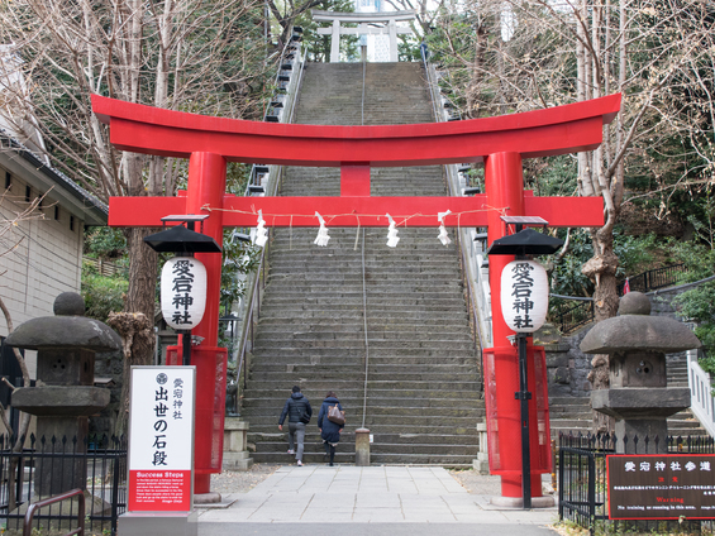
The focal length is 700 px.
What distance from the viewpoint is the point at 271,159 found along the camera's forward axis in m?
9.84

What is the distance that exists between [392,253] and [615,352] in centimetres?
1114

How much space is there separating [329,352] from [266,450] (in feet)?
9.42

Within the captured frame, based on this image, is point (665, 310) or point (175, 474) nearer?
point (175, 474)

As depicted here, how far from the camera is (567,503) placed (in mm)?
7454

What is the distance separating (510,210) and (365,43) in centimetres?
2983

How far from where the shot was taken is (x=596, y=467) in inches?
301

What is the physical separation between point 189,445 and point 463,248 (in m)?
11.8

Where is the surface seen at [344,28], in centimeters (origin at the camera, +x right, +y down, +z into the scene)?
(-69, -1305, 3802)

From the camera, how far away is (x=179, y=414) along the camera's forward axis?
262 inches

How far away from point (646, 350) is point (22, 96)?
9161 mm

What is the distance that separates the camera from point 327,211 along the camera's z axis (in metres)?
9.65

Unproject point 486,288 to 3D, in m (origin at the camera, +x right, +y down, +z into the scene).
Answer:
(2.66, 0.43, 14.37)

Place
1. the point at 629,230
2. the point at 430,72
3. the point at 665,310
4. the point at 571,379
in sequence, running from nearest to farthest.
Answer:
the point at 571,379
the point at 665,310
the point at 629,230
the point at 430,72

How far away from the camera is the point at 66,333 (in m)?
7.45

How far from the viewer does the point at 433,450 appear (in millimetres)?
13081

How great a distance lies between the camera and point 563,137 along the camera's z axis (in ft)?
30.8

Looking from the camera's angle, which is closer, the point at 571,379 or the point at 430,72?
the point at 571,379

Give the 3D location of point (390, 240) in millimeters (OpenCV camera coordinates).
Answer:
(445, -368, 9424)

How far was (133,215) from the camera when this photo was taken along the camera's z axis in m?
9.40

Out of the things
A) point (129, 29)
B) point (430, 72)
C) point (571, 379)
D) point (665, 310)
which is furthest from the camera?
point (430, 72)

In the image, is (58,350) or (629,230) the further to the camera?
(629,230)

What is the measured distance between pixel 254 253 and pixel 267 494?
21.8ft
